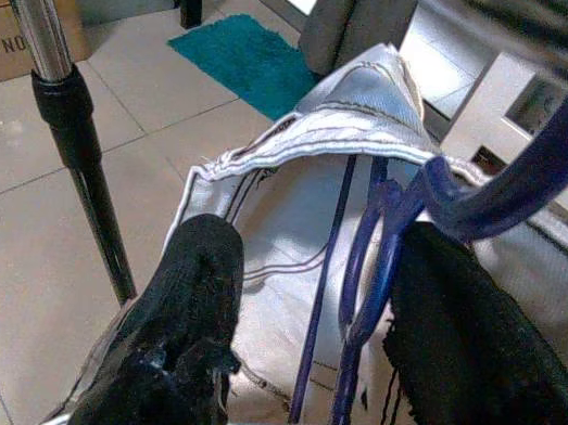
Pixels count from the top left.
what depth is the hook at pixel <545, 177> at
(Unit: meters) A rough figure will do. approximately 0.06 m
Depth of the surface at <414, 189> from the viewer? (Unit: meters) A rough figure will do. approximately 0.09 m
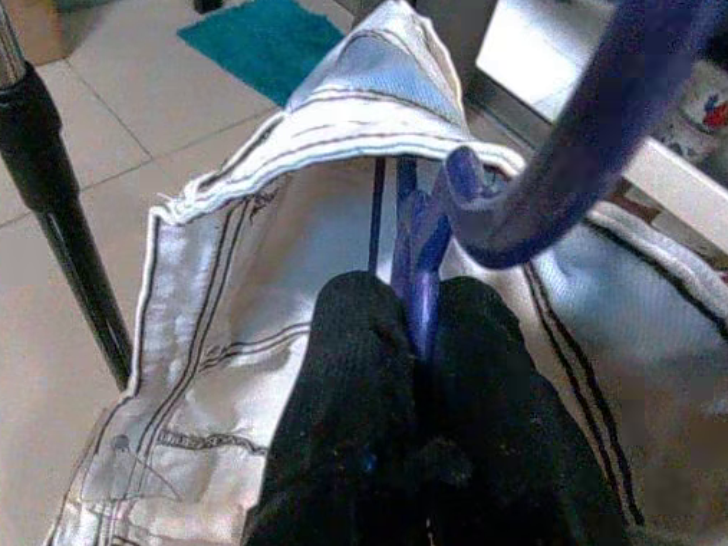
what depth is the surface at <530, 239> at
(Unit: meters) A rough figure will do. approximately 0.06 m
Depth of the surface at <292, 167> from the viewer? (Unit: meters) A rough figure will do. approximately 0.11 m
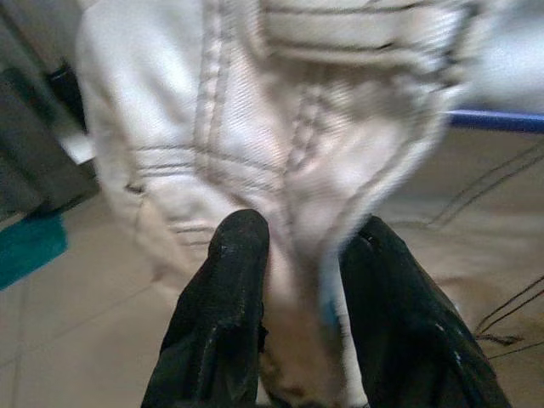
what depth is the white fabric at pixel <255, 110> at
(Unit: meters) A rough figure will do. approximately 0.10 m
Depth of the surface at <413, 56> from the viewer? (Unit: meters) A rough figure will do. approximately 0.06 m
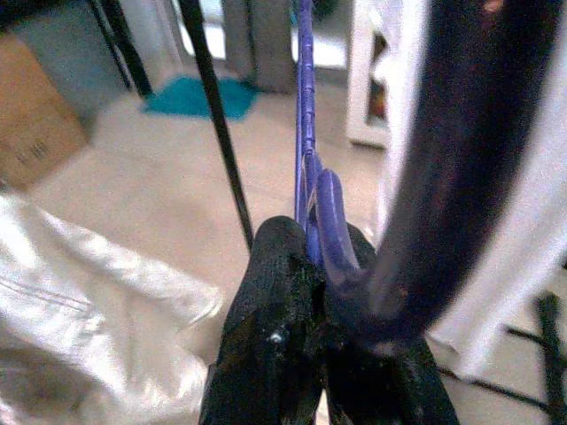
what depth is the surface at <201, 70> at
(Unit: meters) A rough figure will do. approximately 0.50 m
Depth of the surface at <390, 90> from the viewer? (Unit: meters) A rough figure will do. approximately 0.50 m
